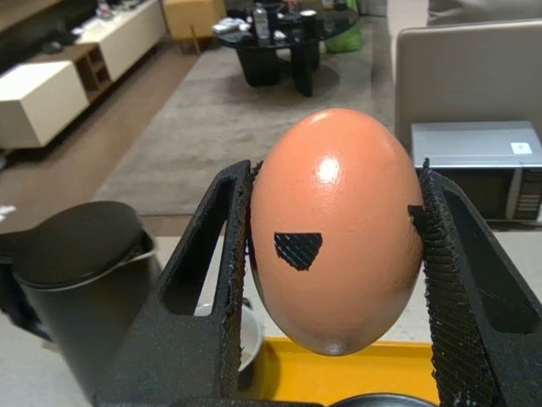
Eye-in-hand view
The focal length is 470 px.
Query: is the egg over 0.7 inches wide
Write 1 for yes and 0 for no.
Result: 1
